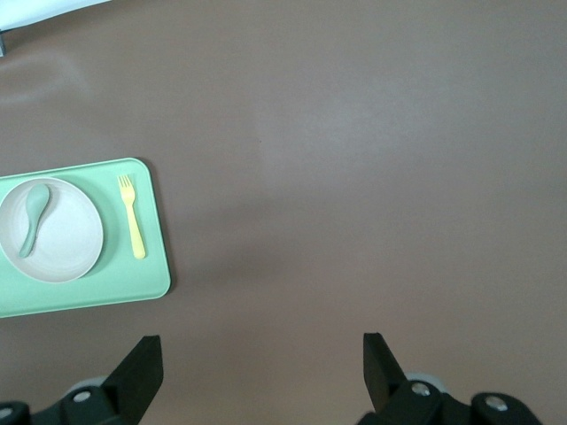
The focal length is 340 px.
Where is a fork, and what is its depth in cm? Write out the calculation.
Position in the image: (132, 226)
Edge pixels: (124, 175), (141, 259)
Span in the image = sqrt((141 - 124)^2 + (259 - 175)^2) = 86 px
Actual span: about 15.7 cm
Depth = focal length * actual span / span in the image = 340 * 15.7 / 86 = 62.1 cm
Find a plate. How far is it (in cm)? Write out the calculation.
Position in the image: (62, 235)
Edge pixels: (51, 178), (51, 282)
Span in the image = 282 - 178 = 104 px
Actual span: about 19.6 cm
Depth = focal length * actual span / span in the image = 340 * 19.6 / 104 = 64.1 cm
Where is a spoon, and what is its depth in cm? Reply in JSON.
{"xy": [34, 217], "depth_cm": 61.6}
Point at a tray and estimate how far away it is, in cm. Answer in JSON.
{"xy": [155, 257], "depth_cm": 64.1}
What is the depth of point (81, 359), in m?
0.68
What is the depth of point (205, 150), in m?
0.61
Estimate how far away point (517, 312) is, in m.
0.64
